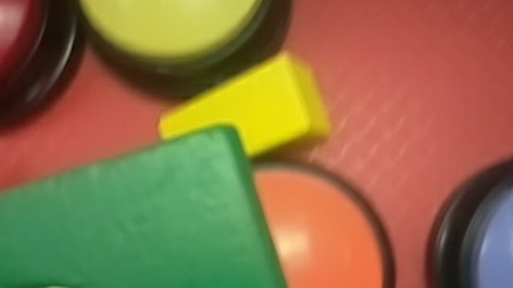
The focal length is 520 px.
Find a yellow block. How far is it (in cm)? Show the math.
Location: (274, 106)
Opposite edges: (228, 81), (255, 154)
Apparent size = √((255 − 228)² + (154 − 81)²) = 78 px
True size ≈ 2.9 cm
Depth = focal length × true size / apparent size = 520 × 2.9 / 78 = 19.3 cm
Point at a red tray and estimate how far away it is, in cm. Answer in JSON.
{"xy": [499, 2], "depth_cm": 20.8}
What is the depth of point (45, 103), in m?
0.21
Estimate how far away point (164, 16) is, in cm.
18.0
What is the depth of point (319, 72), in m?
0.21
